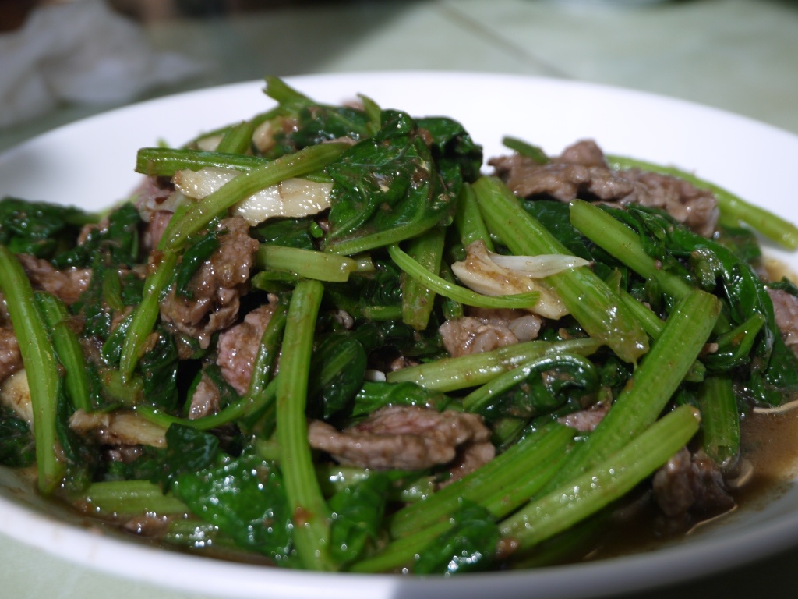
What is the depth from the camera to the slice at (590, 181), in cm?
31.3
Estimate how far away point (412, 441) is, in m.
0.204
